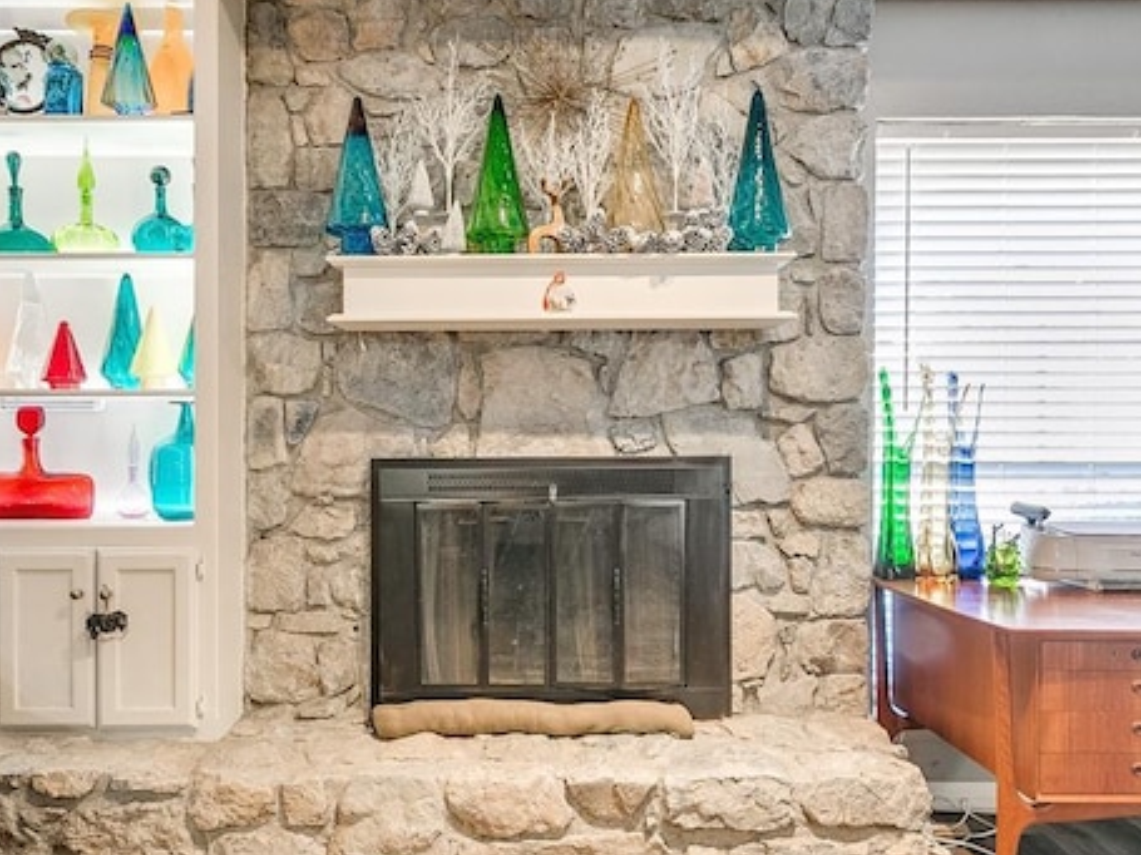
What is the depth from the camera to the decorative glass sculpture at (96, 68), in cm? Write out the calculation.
Opposite edges: (93, 8), (93, 115)
Actual size parallel to the image plane ≈ 28.6 cm
Size in pixels = 115 - 8 = 107 px
Focal length ≈ 1150 px
Depth = focal length × actual size / size in pixels = 1150 × 28.6 / 107 = 307.4 cm
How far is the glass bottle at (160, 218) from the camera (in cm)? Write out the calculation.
Opposite edges: (161, 164), (161, 253)
Actual size parallel to the image plane ≈ 22.9 cm
Size in pixels = 253 - 164 = 89 px
Depth = focal length × actual size / size in pixels = 1150 × 22.9 / 89 = 295.9 cm
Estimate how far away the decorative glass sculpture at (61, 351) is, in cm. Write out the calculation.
Opposite edges: (67, 321), (51, 389)
Actual size parallel to the image plane ≈ 18.2 cm
Size in pixels = √((67 - 51)² + (389 - 321)²) = 70 px
Depth = focal length × actual size / size in pixels = 1150 × 18.2 / 70 = 299.0 cm
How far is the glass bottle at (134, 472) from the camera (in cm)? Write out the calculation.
Opposite edges: (133, 426), (132, 519)
Actual size parallel to the image plane ≈ 25.1 cm
Size in pixels = √((133 - 132)² + (519 - 426)²) = 93 px
Depth = focal length × actual size / size in pixels = 1150 × 25.1 / 93 = 310.4 cm
